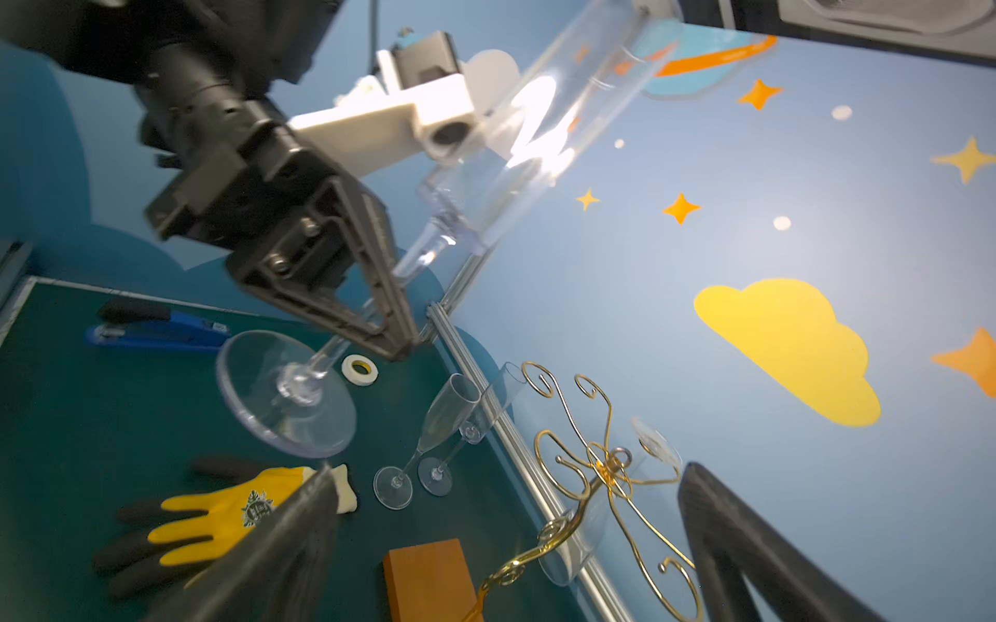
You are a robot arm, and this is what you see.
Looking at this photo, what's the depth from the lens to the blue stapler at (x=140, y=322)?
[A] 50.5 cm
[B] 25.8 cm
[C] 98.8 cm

A

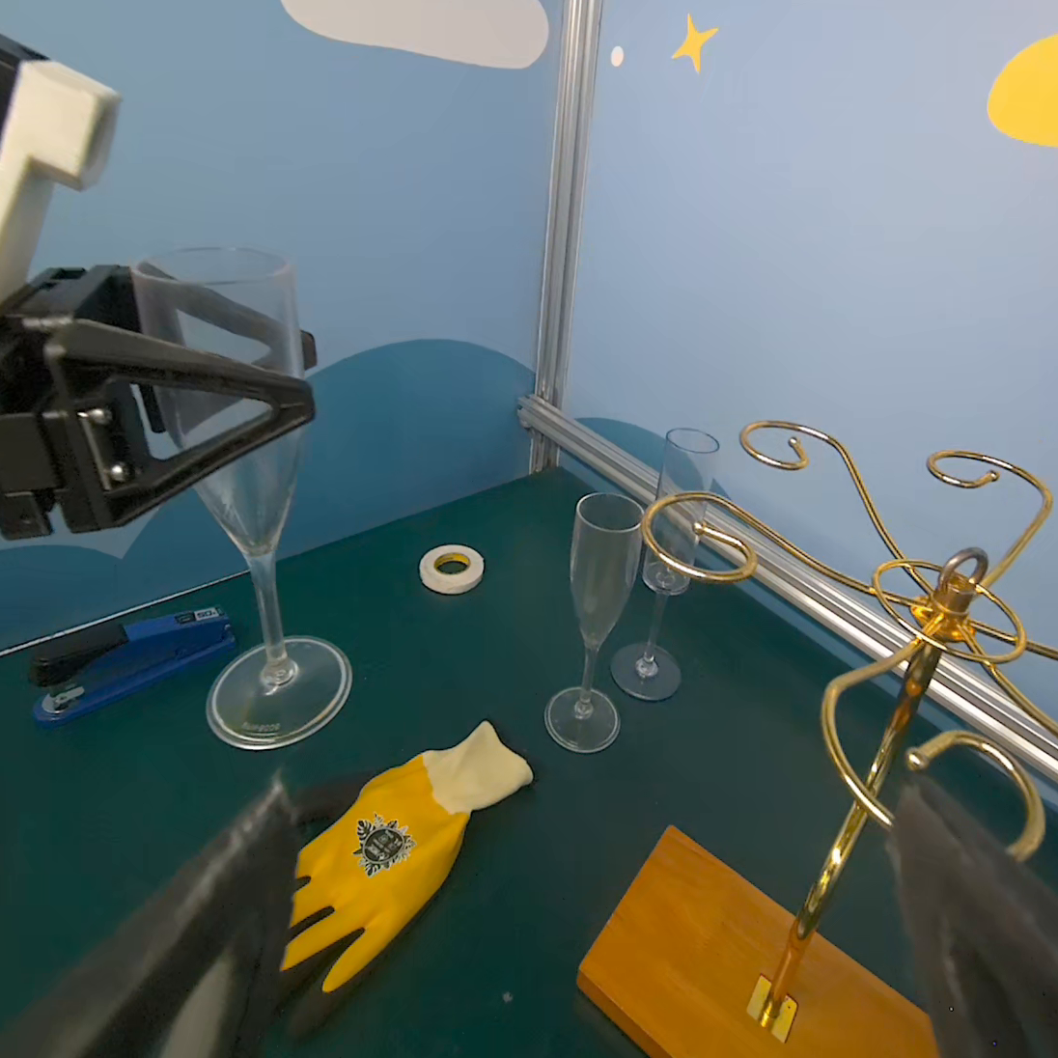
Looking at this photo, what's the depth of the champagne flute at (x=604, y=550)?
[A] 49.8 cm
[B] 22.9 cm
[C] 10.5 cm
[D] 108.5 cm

A

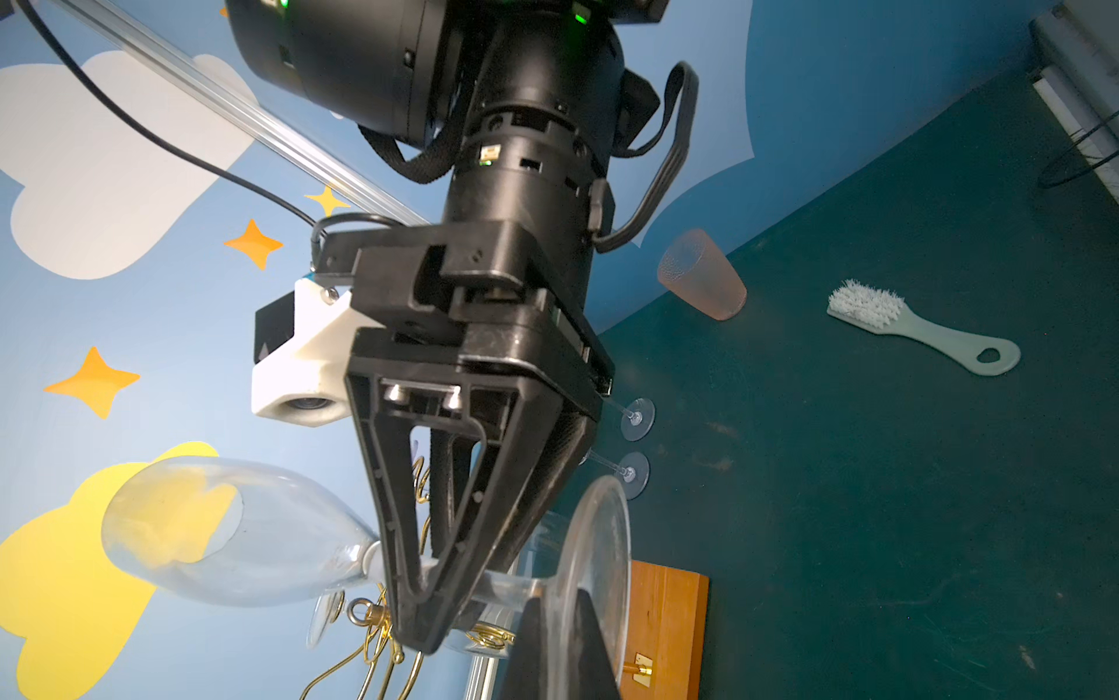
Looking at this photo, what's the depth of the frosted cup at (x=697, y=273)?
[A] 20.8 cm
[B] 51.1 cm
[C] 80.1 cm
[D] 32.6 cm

B

